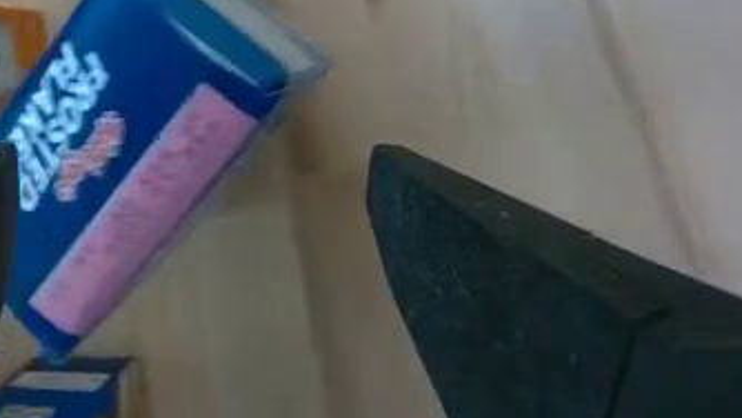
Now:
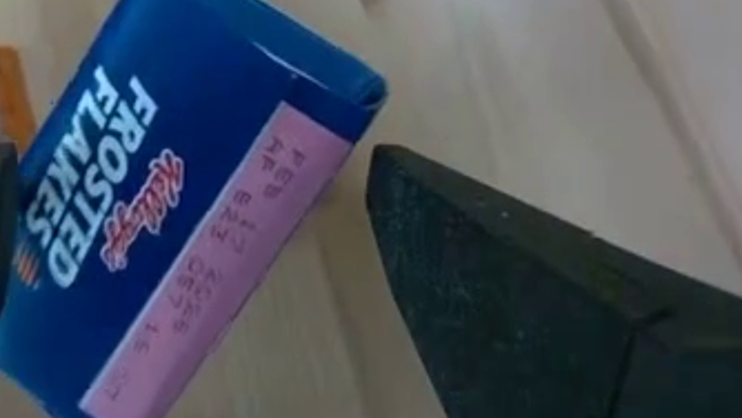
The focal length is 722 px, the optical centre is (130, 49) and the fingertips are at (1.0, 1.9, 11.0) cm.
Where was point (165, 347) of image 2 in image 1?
[99, 264]
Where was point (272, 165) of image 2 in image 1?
[189, 132]
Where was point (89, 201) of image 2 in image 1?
[50, 145]
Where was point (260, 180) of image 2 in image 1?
[180, 142]
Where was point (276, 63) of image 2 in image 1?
[201, 52]
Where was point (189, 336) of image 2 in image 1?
[119, 257]
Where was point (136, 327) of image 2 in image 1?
[77, 247]
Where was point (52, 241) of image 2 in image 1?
[21, 175]
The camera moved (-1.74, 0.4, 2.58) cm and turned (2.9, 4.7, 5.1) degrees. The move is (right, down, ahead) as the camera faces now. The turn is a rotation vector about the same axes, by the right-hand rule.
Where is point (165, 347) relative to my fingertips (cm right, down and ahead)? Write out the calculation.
Match in image 1: (99, 264)
Lens distortion: small
Without the rotation = (99, 264) rotated by (-2.9, -4.7, -5.1) degrees = (60, 310)
Disparity in x = 60 - 165 = -105 px
Pixels from centre = 60 - 130 = -70 px
Depth = (focal length * move right - pixels from centre * move ahead) / disparity = (722 * (-1.74) - (-70) * 2.58) / (-105) = (-1256.28 - (-180.6)) / (-105) = -1075.68 / (-105) = 10.2 cm
Right of the camera = (x - centre x) * depth / focal length = (165 - 130) * 10.2 / 722 = 0.5 cm
Down from the camera = (y - centre y) * depth / focal length = (347 - 49) * 10.2 / 722 = 4.2 cm
Offset = (right, down, depth) - fingertips = (0.5, 4.2, 10.2) - (1.0, 1.9, 11.0) = (-0.5, 2.3, -0.8) cm
Between the fingers? no
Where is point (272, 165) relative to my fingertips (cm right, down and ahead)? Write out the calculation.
Match in image 1: (189, 132)
Lens distortion: small
Without the rotation = (189, 132) rotated by (-2.9, -4.7, -5.1) degrees = (139, 166)
Disparity in x = 139 - 272 = -133 px
Pixels from centre = 139 - 130 = 9 px
Depth = (focal length * move right - pixels from centre * move ahead) / disparity = (722 * (-1.74) - 9 * 2.58) / (-133) = (-1256.28 - 23.22) / (-133) = -1279.5 / (-133) = 9.6 cm
Right of the camera = (x - centre x) * depth / focal length = (272 - 130) * 9.6 / 722 = 1.9 cm
Down from the camera = (y - centre y) * depth / focal length = (165 - 49) * 9.6 / 722 = 1.5 cm
Offset = (right, down, depth) - fingertips = (1.9, 1.5, 9.6) - (1.0, 1.9, 11.0) = (0.9, -0.4, -1.4) cm
Between the fingers? yes
